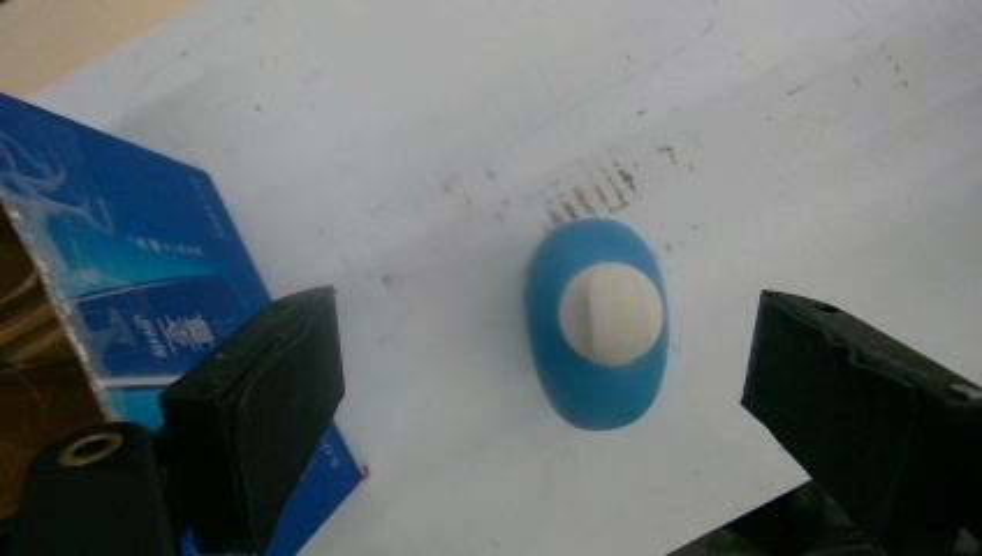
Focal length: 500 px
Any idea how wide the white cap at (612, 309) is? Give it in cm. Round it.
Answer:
3 cm
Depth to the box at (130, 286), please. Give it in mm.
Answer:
229 mm
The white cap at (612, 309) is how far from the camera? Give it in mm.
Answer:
150 mm
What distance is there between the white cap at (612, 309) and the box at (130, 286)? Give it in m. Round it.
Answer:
0.22 m
